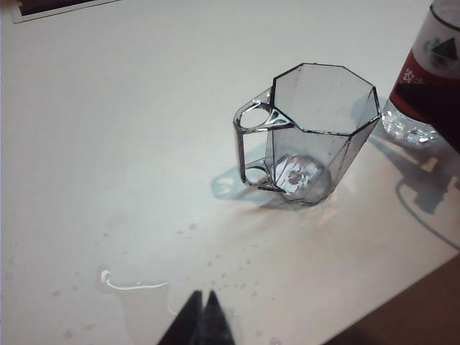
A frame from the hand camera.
<question>Looking through the gripper camera, what's the vertical distance between the gripper's aim line and the bottle, in cm? Round it.</question>
<answer>It's 3 centimetres up.</answer>
<question>Compared with the jaws, is the bottle on the left or the right?</question>
<answer>Easy: right.</answer>
<question>Advance the TCP 9.6 centimetres along its approach direction: would it remain short of the bottle? Write 1 for yes and 0 for no.</question>
<answer>1</answer>
